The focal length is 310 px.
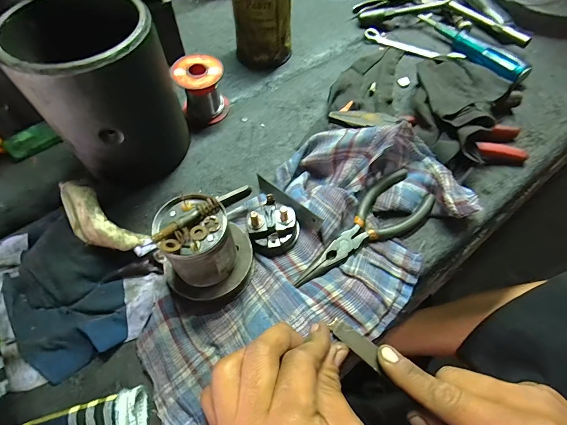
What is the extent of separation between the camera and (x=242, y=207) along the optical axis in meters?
0.297

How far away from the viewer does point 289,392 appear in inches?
6.78

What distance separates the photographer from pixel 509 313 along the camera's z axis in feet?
1.353

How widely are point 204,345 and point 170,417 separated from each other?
0.048 metres

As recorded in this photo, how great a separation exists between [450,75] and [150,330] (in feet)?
1.265

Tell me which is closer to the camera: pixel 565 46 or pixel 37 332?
pixel 37 332

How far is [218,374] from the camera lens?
0.629 feet

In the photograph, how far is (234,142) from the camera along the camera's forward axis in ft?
1.148

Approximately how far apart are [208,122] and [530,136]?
0.361 metres

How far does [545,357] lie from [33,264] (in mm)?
548

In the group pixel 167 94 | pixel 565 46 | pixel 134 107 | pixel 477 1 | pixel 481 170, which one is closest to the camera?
pixel 134 107

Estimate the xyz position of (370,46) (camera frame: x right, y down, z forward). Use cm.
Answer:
(12.7, -24.2, 45.4)

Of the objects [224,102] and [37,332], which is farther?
[224,102]

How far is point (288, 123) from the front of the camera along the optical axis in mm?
363

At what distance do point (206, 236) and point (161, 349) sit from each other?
0.304ft

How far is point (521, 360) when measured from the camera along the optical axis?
15.37 inches

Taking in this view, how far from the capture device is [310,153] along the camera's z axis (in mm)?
308

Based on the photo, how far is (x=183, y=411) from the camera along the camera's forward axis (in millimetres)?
211

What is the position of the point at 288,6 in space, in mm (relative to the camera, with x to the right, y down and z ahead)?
(6, -244, 370)

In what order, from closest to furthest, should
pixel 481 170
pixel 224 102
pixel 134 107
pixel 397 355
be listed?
pixel 397 355 < pixel 134 107 < pixel 481 170 < pixel 224 102

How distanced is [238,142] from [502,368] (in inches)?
17.53

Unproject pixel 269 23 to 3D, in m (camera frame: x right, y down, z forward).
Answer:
(-0.016, -0.224, 0.370)

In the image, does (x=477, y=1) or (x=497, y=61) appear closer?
(x=497, y=61)
